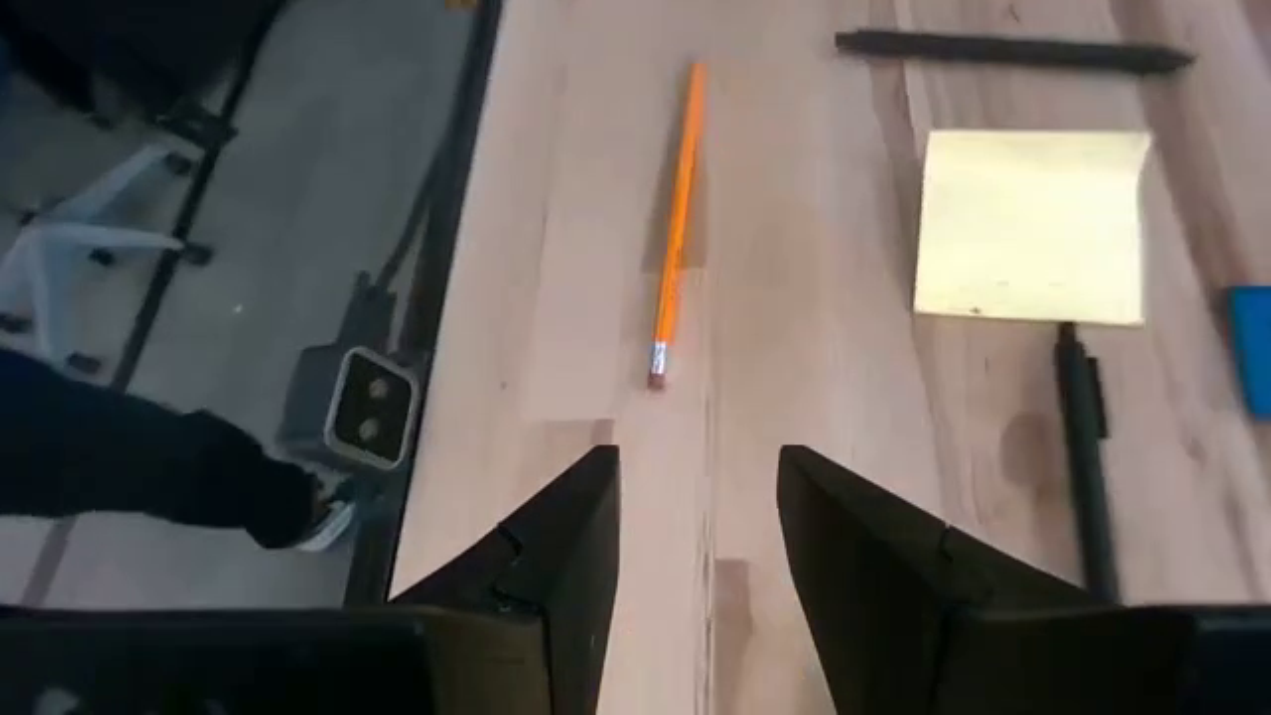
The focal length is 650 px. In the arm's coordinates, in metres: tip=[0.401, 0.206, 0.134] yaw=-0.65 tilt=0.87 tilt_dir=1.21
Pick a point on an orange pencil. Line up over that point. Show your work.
Orange pencil: pixel (676, 219)
Spot straight below the gripper: (805, 578)
Offset right in the image ≈ -0.041 m
Offset up in the image ≈ 0.158 m
Image right, in the arm's axes = (cos(yaw), sin(yaw)) = (cos(-0.65), sin(-0.65)) = (0.796, -0.605)
Image up, in the arm's axes = (-sin(yaw), cos(yaw)) = (0.605, 0.796)
Move = offset right · image right + offset up · image up = -0.041 · (0.796, -0.605) + 0.158 · (0.605, 0.796) = (0.063, 0.151) m
Goal = tip + move = (0.401, 0.206) + (0.063, 0.151) = (0.464, 0.357) m
Length of the move = √(0.063² + 0.151²) = 0.164 m
Lined up already (within 0.02 m)? 0.164 ≥ 0.02, so no
